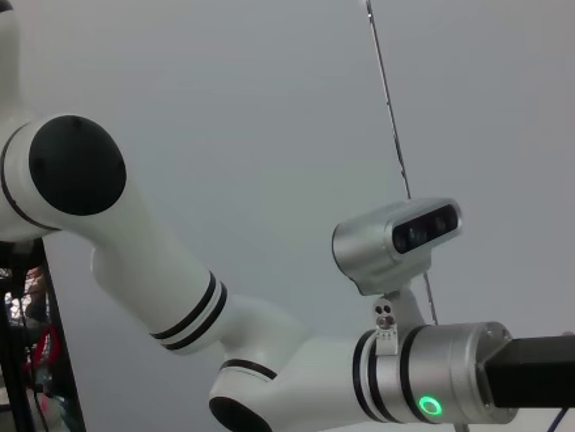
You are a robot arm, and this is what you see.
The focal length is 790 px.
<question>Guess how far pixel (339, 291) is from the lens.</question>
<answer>0.844 m.</answer>
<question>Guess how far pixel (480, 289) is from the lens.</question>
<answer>0.837 m.</answer>
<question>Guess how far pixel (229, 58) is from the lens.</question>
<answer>0.836 m.</answer>
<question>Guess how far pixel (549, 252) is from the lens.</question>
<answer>0.830 m.</answer>
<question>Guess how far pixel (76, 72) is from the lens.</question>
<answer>0.843 m.</answer>
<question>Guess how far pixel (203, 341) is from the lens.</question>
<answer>0.560 m.</answer>
